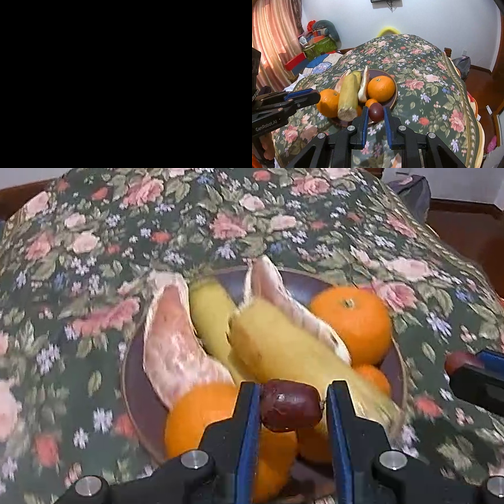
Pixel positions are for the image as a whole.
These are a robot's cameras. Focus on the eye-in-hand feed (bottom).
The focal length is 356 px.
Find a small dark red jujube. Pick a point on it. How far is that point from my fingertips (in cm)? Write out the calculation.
Where the fingertips would meet: pixel (295, 395), depth ~ 13.1 cm
Small dark red jujube: pixel (292, 404), depth ~ 12.1 cm
Forward = object depth - fingertip depth = 12.1 - 13.1 = -1.0 cm
Right of the fingertips ~ -0.1 cm
Down from the fingertips ~ 0.1 cm
Total distance = sqrt(forward**2 + right**2 + down**2) = sqrt((-1.0)**2 + (-0.1)**2 + 0.1**2) = 1.0 cm
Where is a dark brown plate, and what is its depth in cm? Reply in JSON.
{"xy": [134, 385], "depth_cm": 20.8}
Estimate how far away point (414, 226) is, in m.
0.545
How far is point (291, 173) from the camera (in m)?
0.549
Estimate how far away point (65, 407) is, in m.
0.191
